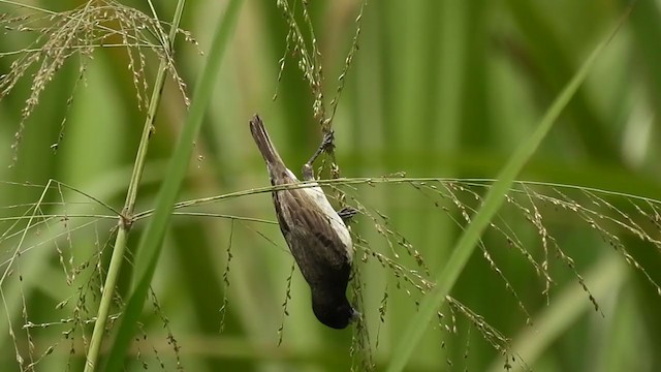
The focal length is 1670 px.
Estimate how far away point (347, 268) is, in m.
0.785
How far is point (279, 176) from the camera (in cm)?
77.7
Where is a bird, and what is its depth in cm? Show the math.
Position in the image: (312, 233)
Edges: (256, 115), (347, 323)
Span in the image = √((347 - 256)² + (323 - 115)²) = 227 px
Real span ≈ 10.6 cm
Depth = focal length × real span / span in the image = 1670 × 10.6 / 227 = 78.0 cm
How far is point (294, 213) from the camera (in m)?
0.769
